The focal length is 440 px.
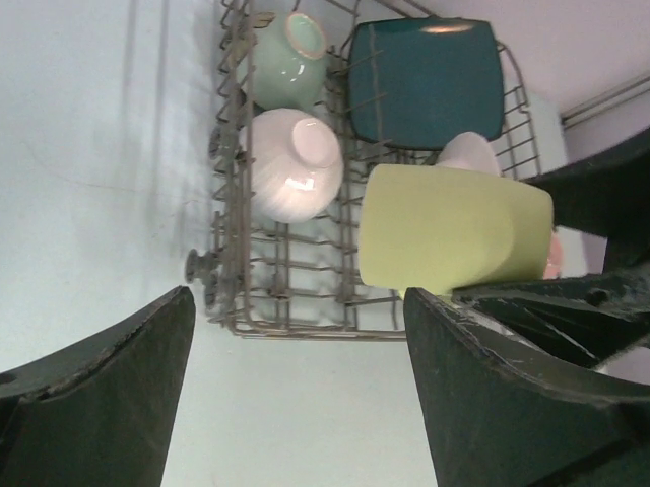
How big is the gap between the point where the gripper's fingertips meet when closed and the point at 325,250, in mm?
331

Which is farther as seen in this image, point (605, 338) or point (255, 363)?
point (255, 363)

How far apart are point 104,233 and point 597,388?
1.196 ft

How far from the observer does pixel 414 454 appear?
1.582 ft

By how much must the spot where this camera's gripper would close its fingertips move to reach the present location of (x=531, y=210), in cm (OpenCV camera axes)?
(12.1, -3.6, 9.0)

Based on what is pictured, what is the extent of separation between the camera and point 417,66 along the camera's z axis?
53.0 centimetres

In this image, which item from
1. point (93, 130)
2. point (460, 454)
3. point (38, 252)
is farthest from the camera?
point (93, 130)

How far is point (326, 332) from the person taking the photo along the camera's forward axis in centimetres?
44.9

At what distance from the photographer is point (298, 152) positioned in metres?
0.393

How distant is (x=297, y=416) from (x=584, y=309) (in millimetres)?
287

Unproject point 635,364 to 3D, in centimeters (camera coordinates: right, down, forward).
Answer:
(54.8, 21.5, 79.2)

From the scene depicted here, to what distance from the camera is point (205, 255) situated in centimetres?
36.6

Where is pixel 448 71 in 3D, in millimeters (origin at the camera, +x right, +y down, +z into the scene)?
(146, -205, 526)

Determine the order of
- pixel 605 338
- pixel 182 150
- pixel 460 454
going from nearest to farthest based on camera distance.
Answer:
pixel 460 454 < pixel 605 338 < pixel 182 150

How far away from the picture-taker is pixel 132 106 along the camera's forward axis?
0.395 m

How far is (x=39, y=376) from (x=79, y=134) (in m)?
0.350

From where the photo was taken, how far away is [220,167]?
1.402 feet

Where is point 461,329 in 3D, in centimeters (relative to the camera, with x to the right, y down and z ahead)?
(3.2, 2.0, 10.4)

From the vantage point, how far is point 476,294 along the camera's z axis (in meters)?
0.247

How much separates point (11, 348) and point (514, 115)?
81.4 centimetres

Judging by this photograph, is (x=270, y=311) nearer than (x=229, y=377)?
No

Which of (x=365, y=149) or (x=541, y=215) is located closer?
(x=541, y=215)

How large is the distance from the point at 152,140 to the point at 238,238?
0.145 meters

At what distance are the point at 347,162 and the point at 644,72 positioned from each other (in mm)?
678

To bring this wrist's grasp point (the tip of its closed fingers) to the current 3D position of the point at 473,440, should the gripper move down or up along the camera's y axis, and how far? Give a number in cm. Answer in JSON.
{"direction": "down", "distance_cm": 2.2}

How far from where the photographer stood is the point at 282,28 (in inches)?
16.81

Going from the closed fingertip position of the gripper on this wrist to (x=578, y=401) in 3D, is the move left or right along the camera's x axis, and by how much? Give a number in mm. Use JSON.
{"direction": "right", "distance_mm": 43}
